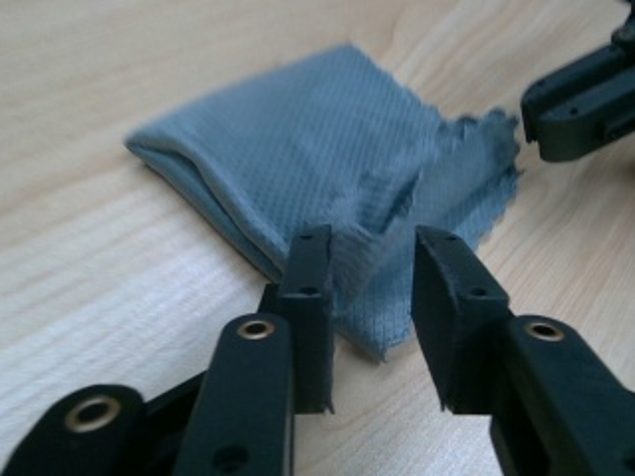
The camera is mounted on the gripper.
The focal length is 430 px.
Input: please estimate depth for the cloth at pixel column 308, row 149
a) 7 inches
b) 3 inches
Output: a
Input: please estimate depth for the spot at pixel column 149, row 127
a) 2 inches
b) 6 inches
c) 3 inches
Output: b
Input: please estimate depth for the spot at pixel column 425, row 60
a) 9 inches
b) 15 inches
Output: a
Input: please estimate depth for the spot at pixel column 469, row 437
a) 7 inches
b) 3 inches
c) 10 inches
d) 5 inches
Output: d
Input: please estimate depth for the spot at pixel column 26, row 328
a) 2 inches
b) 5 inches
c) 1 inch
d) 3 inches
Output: b
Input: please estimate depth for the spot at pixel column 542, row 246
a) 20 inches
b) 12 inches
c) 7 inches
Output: c
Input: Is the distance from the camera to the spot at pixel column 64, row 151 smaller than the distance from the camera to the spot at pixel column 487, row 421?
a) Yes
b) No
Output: b
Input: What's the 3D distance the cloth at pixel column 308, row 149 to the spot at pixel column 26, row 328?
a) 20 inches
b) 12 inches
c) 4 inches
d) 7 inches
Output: c
